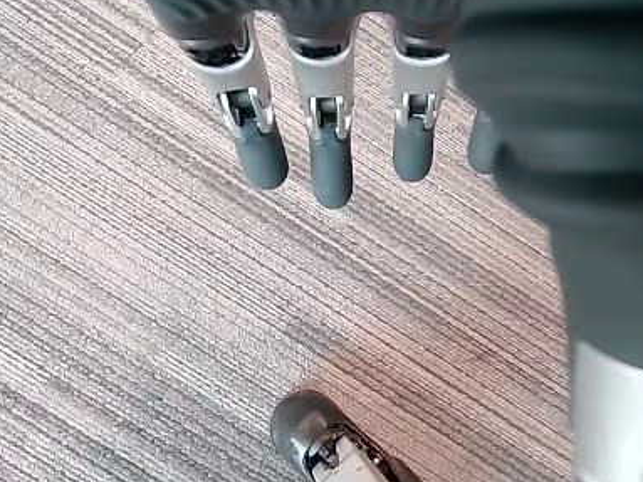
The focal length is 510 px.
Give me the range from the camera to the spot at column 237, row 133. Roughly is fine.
The camera is 16cm from the spot at column 237, row 133.
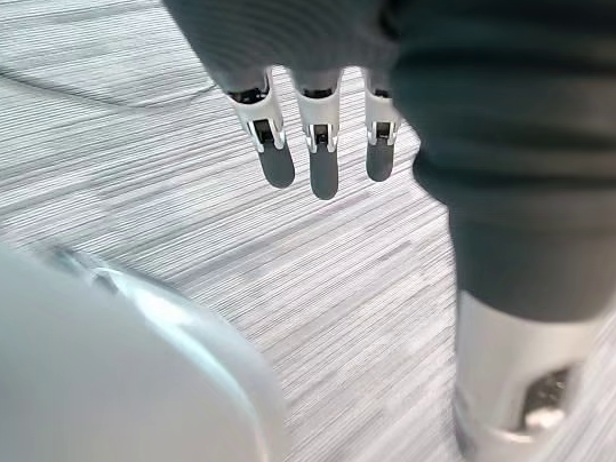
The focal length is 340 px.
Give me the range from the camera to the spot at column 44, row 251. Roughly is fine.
The camera is 46cm from the spot at column 44, row 251.
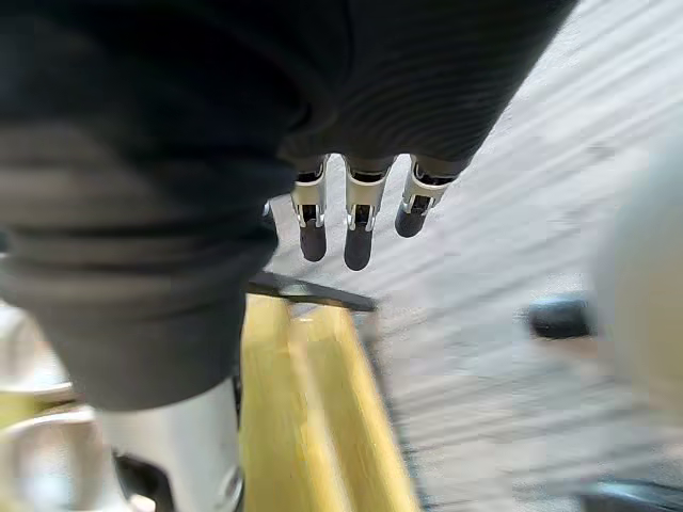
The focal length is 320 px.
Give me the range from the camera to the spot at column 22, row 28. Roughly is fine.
The camera is 3cm from the spot at column 22, row 28.
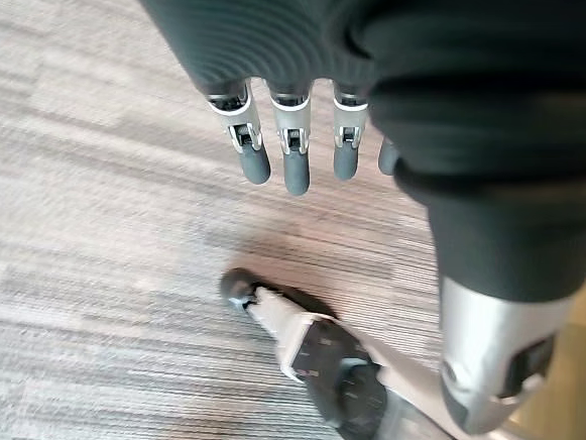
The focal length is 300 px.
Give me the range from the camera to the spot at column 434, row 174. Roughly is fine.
The camera is 6cm from the spot at column 434, row 174.
